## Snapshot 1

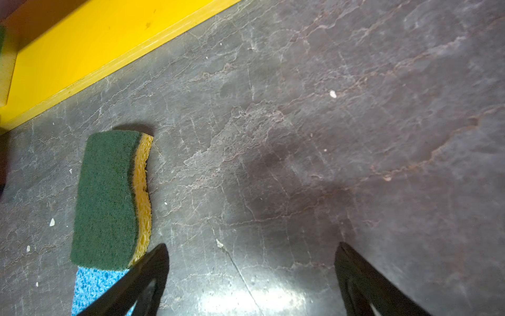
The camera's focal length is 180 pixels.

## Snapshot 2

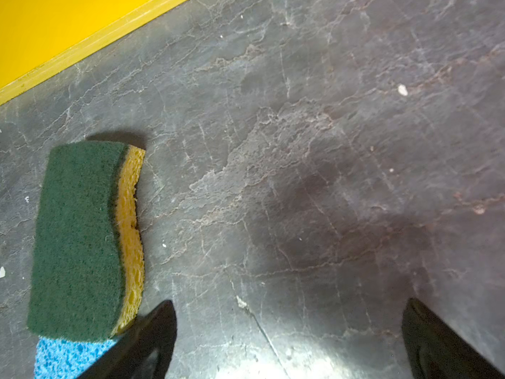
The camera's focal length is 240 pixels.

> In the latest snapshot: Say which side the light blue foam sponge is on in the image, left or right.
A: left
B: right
A
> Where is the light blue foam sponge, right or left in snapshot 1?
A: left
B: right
A
